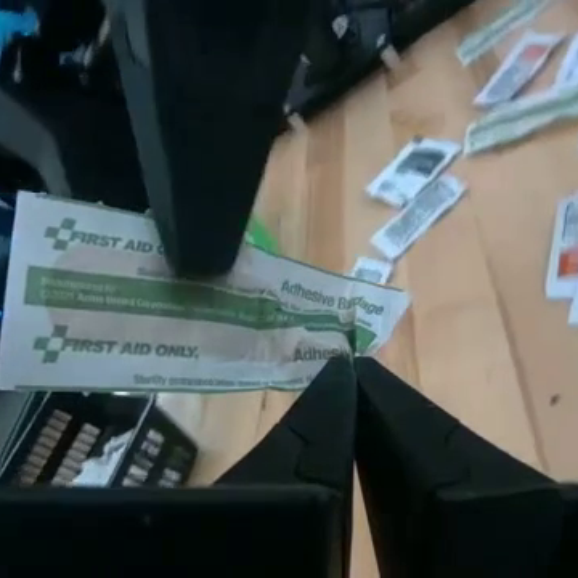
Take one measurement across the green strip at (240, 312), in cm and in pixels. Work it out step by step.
Actual size ≈ 7.5 cm
Edge pixels: (26, 281), (371, 331)
Size in pixels = √((371 − 26)² + (331 − 281)²) = 349 px
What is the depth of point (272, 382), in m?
0.115
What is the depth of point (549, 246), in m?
0.244
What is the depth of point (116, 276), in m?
0.100
